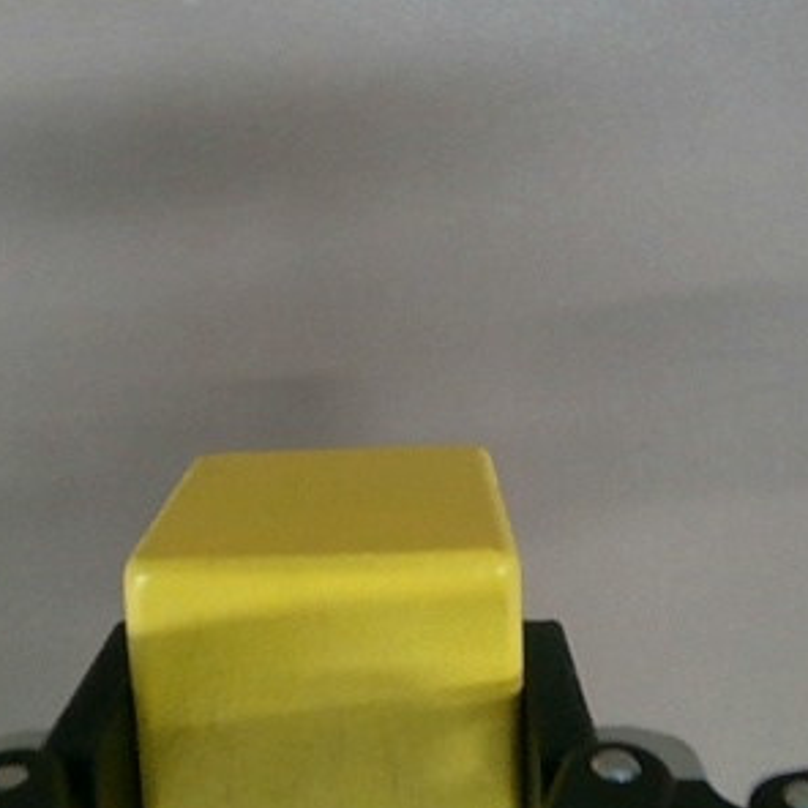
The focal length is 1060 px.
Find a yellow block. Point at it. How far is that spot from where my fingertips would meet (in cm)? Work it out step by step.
Where the fingertips would meet: at (338, 670), depth ≈ 16.4 cm
Yellow block: at (326, 601), depth ≈ 13.0 cm
Ahead = object depth - fingertip depth = 13.0 - 16.4 = -3.4 cm
Right of the fingertips ≈ 0.1 cm
Down from the fingertips ≈ -2.1 cm
Distance = √(ahead² + right² + down²) = √((-3.4)² + 0.1² + (-2.1)²) = 4.0 cm
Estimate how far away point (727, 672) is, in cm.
27.5
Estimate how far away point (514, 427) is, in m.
0.257
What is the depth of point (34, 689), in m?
0.279
